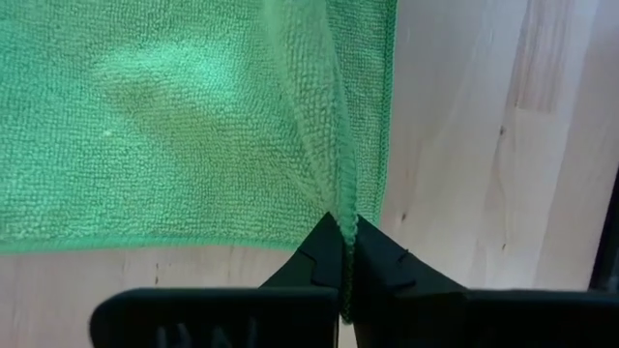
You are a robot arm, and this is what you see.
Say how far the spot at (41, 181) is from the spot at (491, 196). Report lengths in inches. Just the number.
9
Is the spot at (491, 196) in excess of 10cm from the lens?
Yes.
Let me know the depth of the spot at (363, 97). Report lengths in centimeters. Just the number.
16
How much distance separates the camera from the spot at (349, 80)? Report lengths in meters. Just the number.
0.16
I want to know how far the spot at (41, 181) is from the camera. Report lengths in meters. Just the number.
0.13
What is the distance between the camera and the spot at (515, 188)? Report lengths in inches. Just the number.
7
